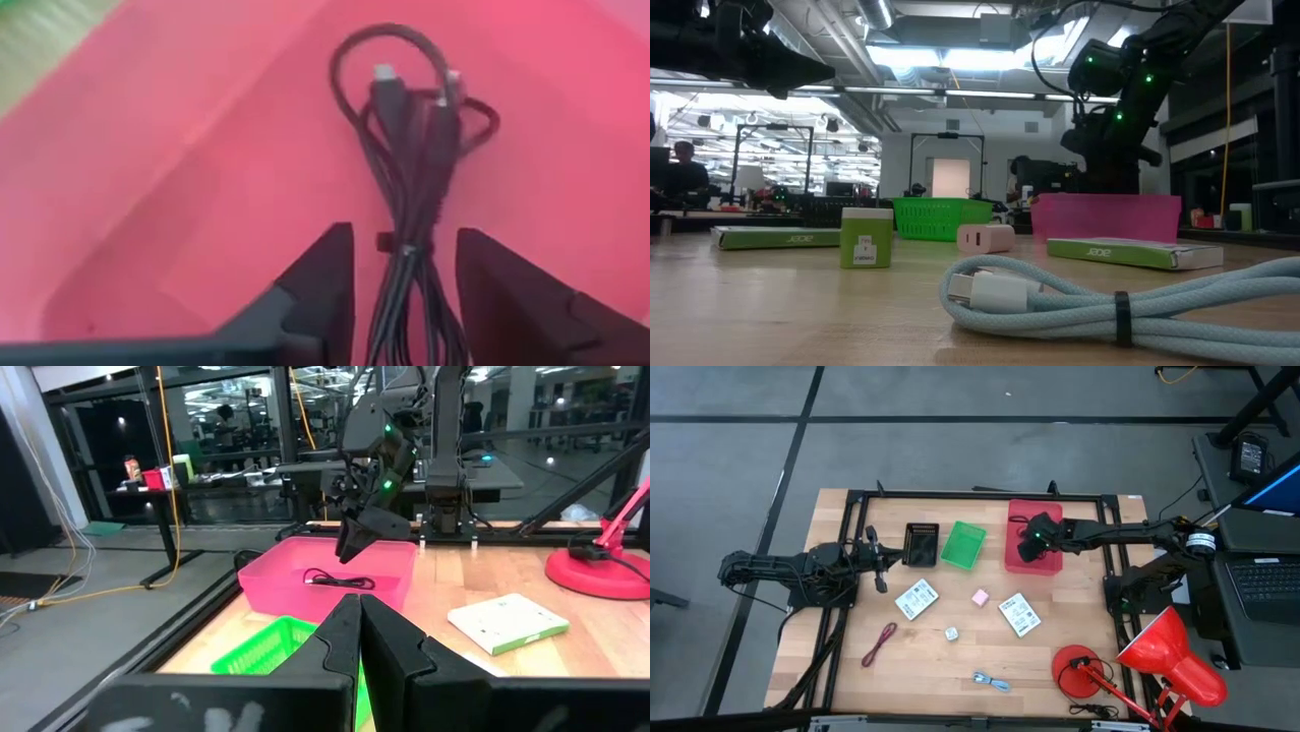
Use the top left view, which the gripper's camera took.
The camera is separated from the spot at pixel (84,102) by 0.195 m.
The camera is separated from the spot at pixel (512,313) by 0.073 m.
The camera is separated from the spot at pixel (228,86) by 0.192 m.
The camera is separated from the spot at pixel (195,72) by 0.194 m.
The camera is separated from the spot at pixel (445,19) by 0.191 m.
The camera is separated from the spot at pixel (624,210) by 0.168 m.
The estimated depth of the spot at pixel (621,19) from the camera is 0.181 m.
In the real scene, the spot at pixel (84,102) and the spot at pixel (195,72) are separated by 0.043 m, point to point.
